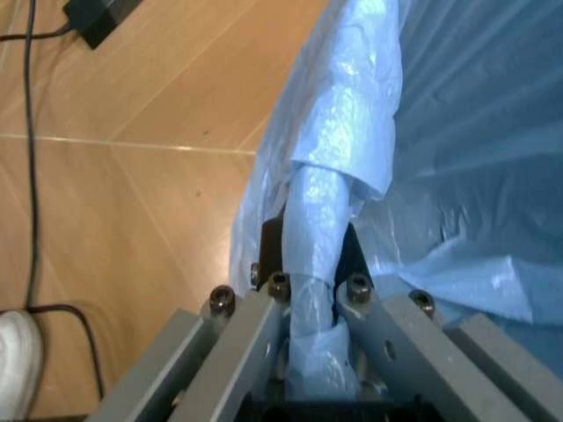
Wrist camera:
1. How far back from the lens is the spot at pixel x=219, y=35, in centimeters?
I'd estimate 46.2 centimeters.
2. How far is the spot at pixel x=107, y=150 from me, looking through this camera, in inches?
The depth is 16.7 inches.
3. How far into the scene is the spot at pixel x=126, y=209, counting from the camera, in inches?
Its depth is about 16.1 inches.
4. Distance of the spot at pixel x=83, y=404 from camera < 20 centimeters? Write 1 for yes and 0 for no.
0
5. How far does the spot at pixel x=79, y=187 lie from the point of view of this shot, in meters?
That's 0.415 meters.
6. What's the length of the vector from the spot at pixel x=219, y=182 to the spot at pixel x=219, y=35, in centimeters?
Estimated: 18.9 centimeters.
